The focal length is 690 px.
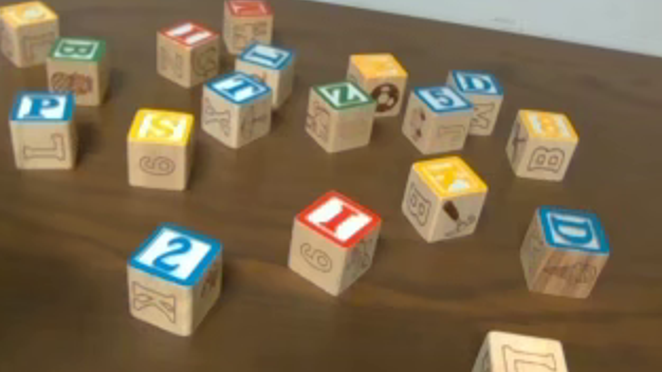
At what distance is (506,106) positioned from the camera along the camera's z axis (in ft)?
1.61

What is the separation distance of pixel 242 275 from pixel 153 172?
0.258ft

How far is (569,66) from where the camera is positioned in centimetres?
55.8

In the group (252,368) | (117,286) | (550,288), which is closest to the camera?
(252,368)

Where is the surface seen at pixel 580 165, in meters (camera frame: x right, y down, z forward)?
(0.159, -0.013, 0.440)

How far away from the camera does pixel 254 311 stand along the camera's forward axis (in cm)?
30.5

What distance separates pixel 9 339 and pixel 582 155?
0.35 m

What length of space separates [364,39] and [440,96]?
0.15m

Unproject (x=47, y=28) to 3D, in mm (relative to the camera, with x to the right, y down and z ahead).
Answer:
(-182, -101, 435)

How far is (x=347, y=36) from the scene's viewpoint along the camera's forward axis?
0.55 meters

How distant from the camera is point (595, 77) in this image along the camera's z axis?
21.64 inches

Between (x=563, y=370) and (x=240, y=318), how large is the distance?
5.27 inches

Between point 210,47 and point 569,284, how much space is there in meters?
0.26

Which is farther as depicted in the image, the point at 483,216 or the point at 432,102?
the point at 432,102

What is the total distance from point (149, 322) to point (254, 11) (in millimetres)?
268

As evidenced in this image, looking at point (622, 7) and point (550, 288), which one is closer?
point (550, 288)

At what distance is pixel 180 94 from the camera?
0.44 meters

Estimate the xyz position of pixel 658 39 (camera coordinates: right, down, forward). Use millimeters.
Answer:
(284, -128, 596)

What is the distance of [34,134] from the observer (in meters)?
0.35

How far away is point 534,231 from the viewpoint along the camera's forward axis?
340 millimetres

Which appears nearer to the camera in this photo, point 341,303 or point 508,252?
point 341,303

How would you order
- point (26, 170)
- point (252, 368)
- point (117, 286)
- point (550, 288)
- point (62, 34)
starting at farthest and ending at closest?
1. point (62, 34)
2. point (26, 170)
3. point (550, 288)
4. point (117, 286)
5. point (252, 368)

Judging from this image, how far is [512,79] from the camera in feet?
1.73
